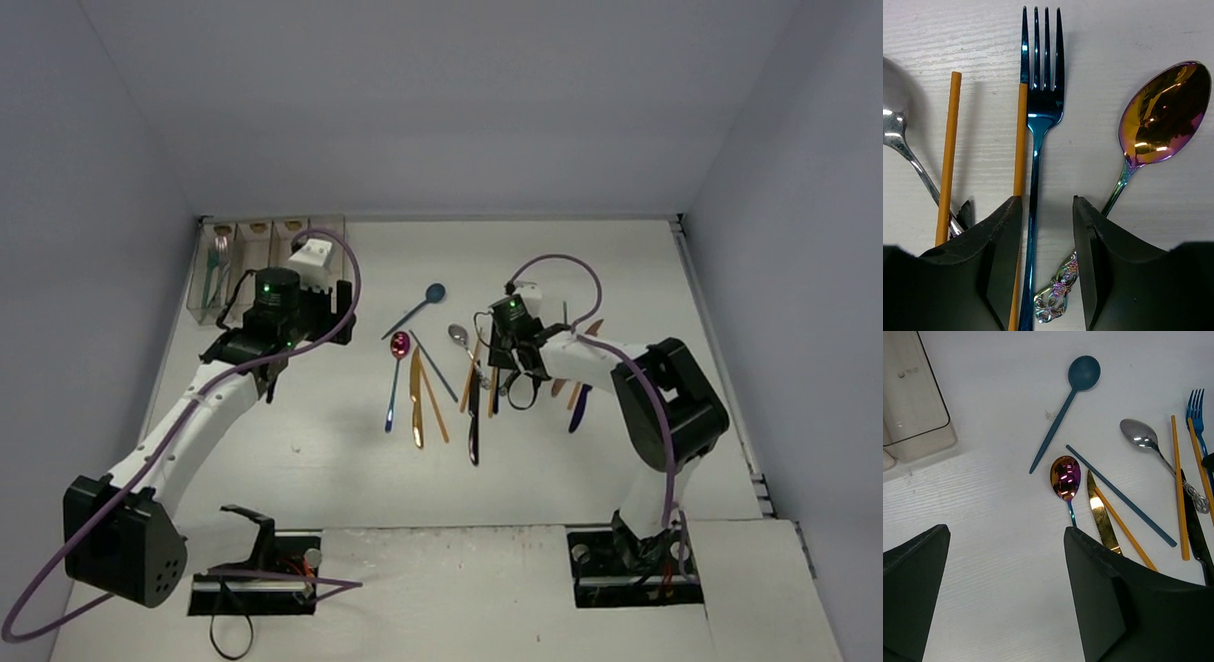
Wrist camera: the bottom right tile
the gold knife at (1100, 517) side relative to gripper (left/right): right
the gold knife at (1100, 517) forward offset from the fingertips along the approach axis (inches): 4.5
